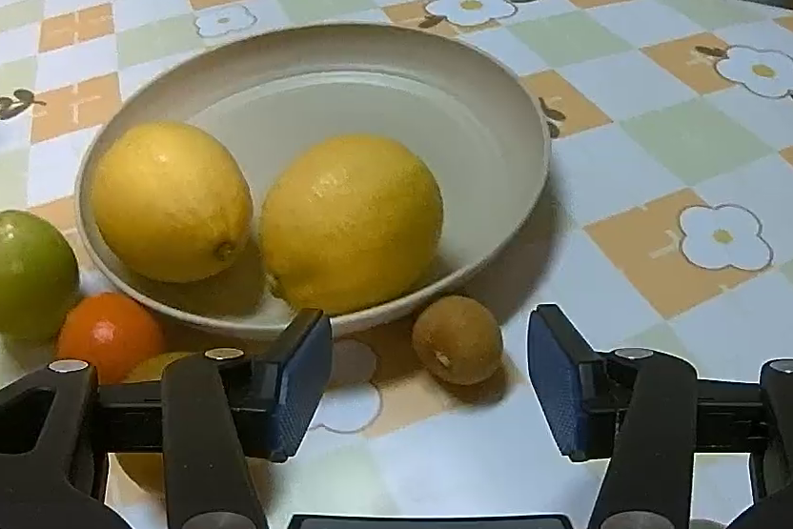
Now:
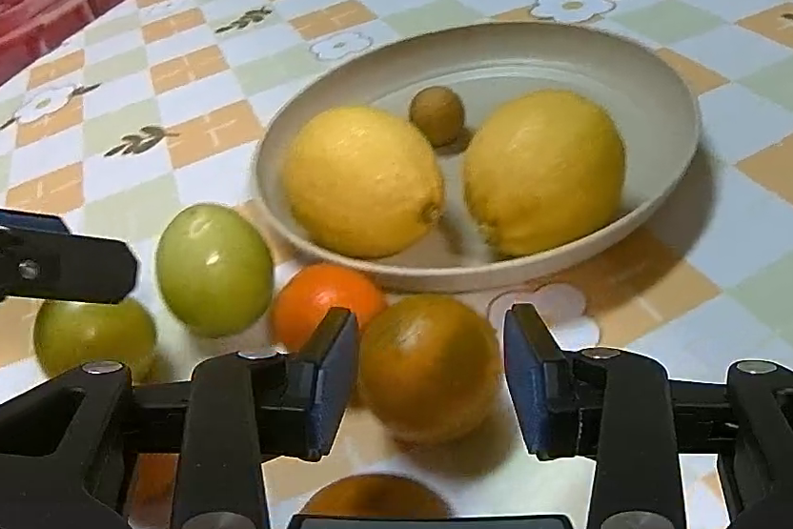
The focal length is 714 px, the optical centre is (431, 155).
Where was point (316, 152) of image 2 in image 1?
[118, 174]
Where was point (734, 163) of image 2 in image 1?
[585, 225]
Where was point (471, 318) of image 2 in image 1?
hidden
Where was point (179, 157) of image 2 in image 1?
[38, 131]
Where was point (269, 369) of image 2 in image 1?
on the gripper
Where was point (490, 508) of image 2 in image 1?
out of view
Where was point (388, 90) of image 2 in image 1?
[245, 85]
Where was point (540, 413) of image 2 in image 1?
on the gripper
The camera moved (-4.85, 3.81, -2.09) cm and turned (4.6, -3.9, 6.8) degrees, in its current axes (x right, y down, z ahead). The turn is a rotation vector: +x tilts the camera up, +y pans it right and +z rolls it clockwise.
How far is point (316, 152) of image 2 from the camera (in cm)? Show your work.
In image 1: (118, 174)
Lens distortion: too large to triangulate
Depth by eye: about 26.0 cm
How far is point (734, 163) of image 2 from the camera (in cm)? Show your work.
In image 1: (585, 225)
Lens distortion: too large to triangulate
Depth by eye: about 29.3 cm
